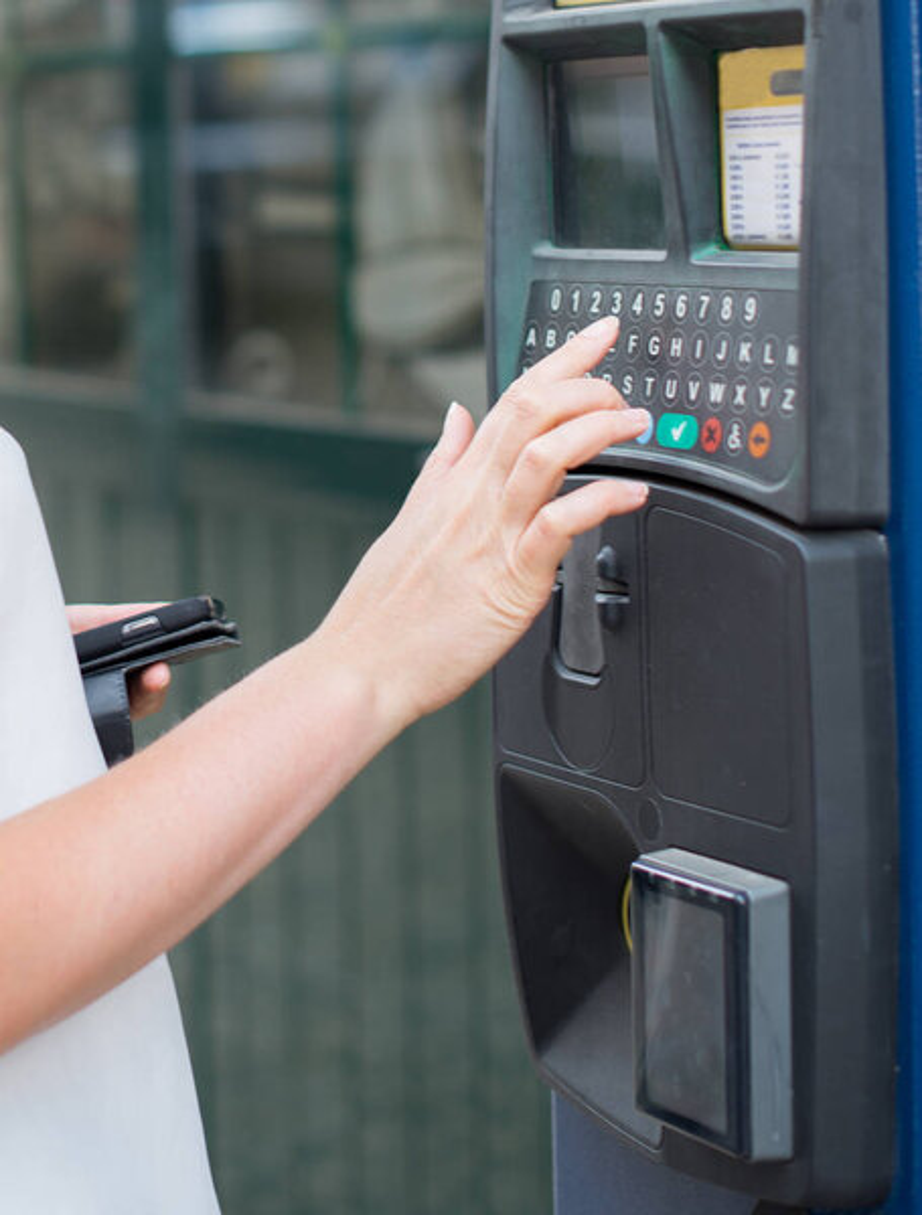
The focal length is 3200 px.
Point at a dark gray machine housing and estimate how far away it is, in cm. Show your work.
Position in the image: (714, 782)
Opposite edges: (689, 491), (744, 1189)
Span in the image = √((744 - 689)² + (1189 - 491)²) = 700 px
Actual span ≈ 30.0 cm
Depth = focal length × actual span / span in the image = 3200 × 30.0 / 700 = 137.1 cm
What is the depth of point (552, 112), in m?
1.47
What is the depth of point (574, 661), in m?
1.46
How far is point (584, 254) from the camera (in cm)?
144.9
